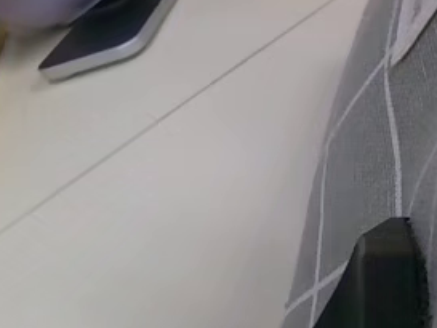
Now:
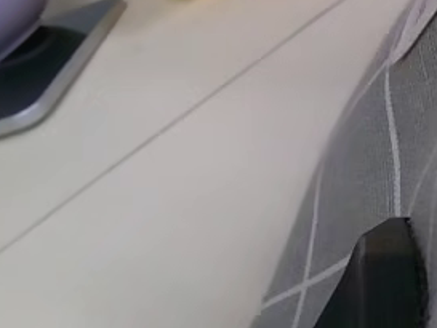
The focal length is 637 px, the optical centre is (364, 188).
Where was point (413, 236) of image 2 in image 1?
on the gripper
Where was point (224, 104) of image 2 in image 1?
[306, 33]
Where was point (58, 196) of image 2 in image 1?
[167, 104]
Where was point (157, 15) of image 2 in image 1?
out of view
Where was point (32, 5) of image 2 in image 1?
out of view
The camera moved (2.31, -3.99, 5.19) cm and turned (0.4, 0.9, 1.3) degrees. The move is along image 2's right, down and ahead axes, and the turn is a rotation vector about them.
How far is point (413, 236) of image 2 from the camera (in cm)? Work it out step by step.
Match in image 1: it moves with the camera, so can't triangulate
Depth ≈ 8.2 cm
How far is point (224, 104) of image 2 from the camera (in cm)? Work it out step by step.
Match in image 1: (306, 33)
Lens distortion: small
Corrected for the turn = (306, 33) rotated by (-0.4, -0.9, -1.3) degrees = (293, 39)
Disparity in x = 293 − 224 = 69 px
Pixels from centre = 293 − 364 = -71 px
Depth = (focal length × move right − pixels from centre × move ahead) / disparity = (637 × 2.31 − (-71) × 5.19) / 69 = (1471.47 − (-368.49)) / 69 = 1839.96 / 69 = 26.7 cm
